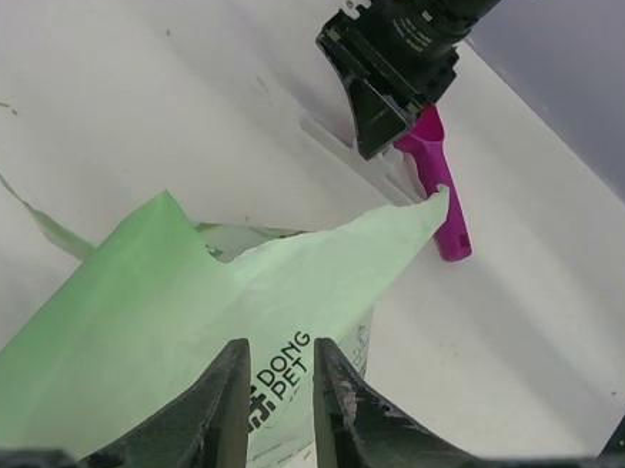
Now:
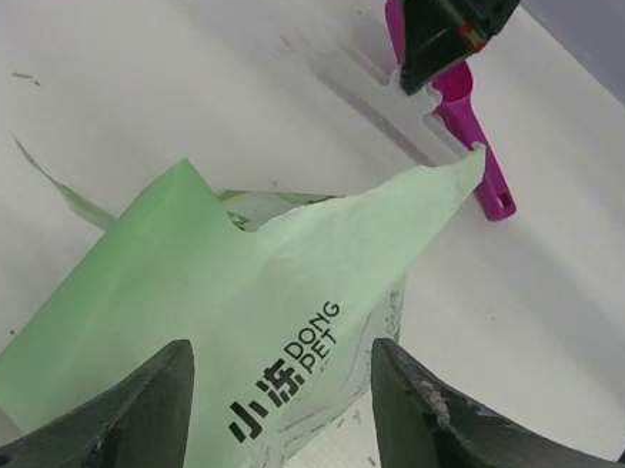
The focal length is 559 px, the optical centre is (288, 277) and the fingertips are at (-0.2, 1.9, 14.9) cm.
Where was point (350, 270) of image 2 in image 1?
[320, 302]
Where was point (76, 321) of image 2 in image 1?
[56, 345]
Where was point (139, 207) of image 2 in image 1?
[120, 235]
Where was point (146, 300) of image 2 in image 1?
[125, 326]
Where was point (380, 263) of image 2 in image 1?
[348, 296]
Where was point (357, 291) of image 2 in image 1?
[326, 323]
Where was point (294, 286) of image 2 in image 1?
[267, 315]
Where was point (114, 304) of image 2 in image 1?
[95, 329]
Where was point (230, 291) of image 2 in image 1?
[206, 319]
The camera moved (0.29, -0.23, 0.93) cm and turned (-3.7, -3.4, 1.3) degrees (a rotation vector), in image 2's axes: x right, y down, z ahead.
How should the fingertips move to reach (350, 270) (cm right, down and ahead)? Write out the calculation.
In image 1: (320, 302)
Lens distortion: small
Corrected for the turn = (320, 302) rotated by (3.7, 3.4, -1.3) degrees = (354, 265)
Parallax in y = 265 - 270 = -5 px, too small to triangulate
Depth by eye ≈ 23.3 cm
Right of the camera = (x - centre x) × depth / focal length = (350 - 288) × 23.3 / 559 = 2.6 cm
Down from the camera = (y - centre y) × depth / focal length = (270 - 277) × 23.3 / 559 = -0.3 cm
From the fingertips = (right, down, depth) - fingertips = (2.6, -0.3, 23.3) - (-0.2, 1.9, 14.9) = (2.8, -2.2, 8.4) cm
Would closing now pinch that exact spot? no
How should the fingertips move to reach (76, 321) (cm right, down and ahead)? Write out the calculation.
In image 1: (56, 345)
Lens distortion: small
Corrected for the turn = (56, 345) rotated by (3.7, 3.4, -1.3) degrees = (96, 312)
Parallax in x = 96 - 76 = 20 px
Pixels from centre = 96 - 288 = -192 px
Depth = (focal length × move right - pixels from centre × move ahead) / parallax = (559 × 0.29 - (-192) × 0.93) / 20 = (162.11 - (-178.56)) / 20 = 340.67 / 20 = 17.0 cm
Right of the camera = (x - centre x) × depth / focal length = (76 - 288) × 17.0 / 559 = -6.4 cm
Down from the camera = (y - centre y) × depth / focal length = (321 - 277) × 17.0 / 559 = 1.3 cm
From the fingertips = (right, down, depth) - fingertips = (-6.4, 1.3, 17.0) - (-0.2, 1.9, 14.9) = (-6.2, -0.6, 2.1) cm
Would closing now pinch that exact spot? no
